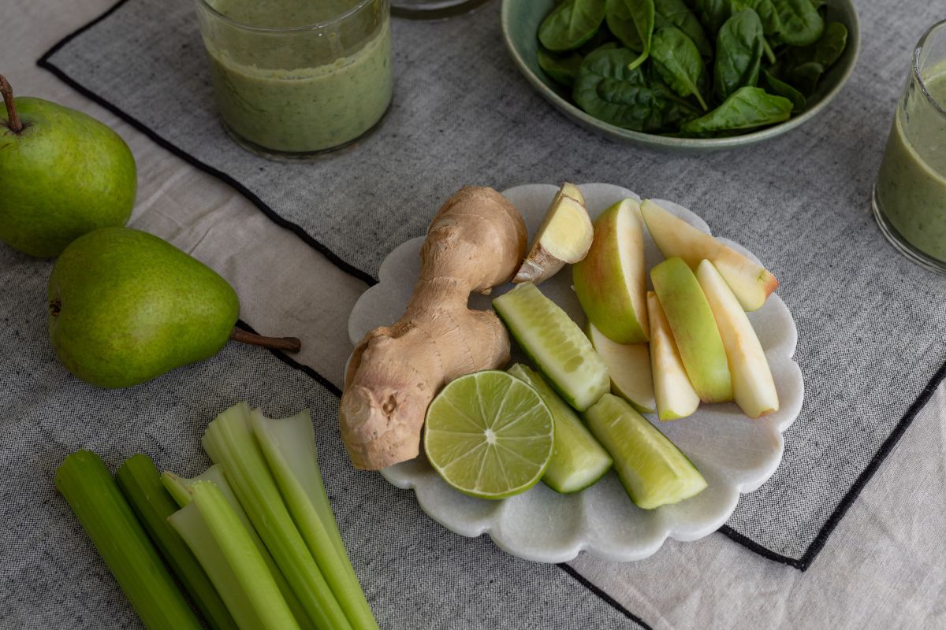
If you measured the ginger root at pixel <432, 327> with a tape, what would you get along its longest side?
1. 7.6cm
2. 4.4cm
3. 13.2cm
3
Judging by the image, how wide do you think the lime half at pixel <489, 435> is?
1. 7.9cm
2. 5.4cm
2
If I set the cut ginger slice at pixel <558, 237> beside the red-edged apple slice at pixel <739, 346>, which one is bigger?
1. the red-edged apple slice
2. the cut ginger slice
1
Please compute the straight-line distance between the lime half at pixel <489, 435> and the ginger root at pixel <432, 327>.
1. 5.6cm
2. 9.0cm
1
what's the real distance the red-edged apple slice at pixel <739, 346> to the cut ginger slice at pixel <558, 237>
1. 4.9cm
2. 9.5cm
2
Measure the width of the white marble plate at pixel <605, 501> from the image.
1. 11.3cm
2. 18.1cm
2
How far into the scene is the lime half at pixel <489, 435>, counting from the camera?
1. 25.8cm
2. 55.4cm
2
